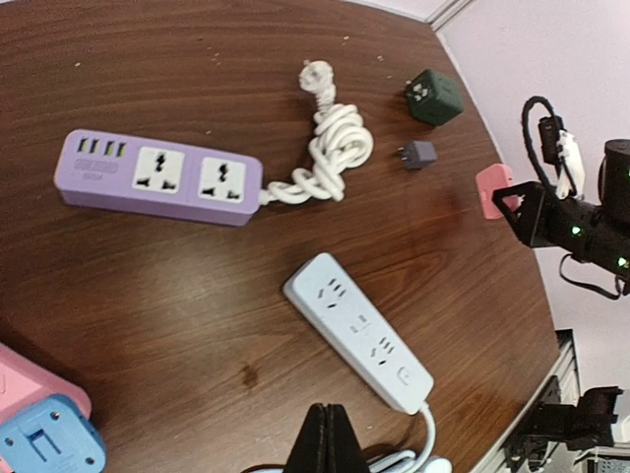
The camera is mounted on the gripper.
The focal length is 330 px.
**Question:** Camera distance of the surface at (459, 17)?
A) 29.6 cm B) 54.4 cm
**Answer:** B) 54.4 cm

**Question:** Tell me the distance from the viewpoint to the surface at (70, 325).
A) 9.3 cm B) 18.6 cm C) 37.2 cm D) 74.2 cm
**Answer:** B) 18.6 cm

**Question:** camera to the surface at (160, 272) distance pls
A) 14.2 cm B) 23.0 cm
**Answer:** B) 23.0 cm

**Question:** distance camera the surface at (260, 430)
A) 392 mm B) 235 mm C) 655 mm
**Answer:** B) 235 mm

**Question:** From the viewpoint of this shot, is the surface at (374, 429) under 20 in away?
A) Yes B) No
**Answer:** A) Yes

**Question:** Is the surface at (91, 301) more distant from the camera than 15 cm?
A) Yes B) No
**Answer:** A) Yes

